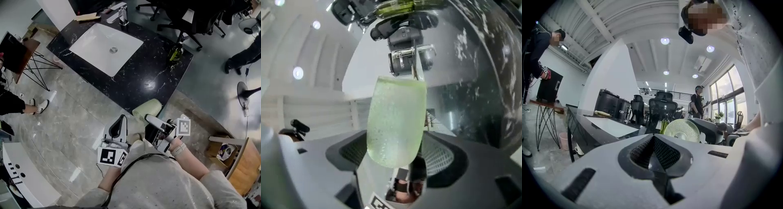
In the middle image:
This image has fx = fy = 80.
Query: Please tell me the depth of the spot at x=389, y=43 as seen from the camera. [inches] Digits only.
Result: 67.8
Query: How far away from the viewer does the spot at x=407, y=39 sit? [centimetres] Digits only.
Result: 157.0
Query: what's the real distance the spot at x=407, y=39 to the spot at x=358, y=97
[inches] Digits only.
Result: 78.4
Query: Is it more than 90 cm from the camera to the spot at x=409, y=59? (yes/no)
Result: yes
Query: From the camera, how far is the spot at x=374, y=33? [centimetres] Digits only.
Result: 93.0
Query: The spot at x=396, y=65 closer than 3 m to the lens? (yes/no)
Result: yes
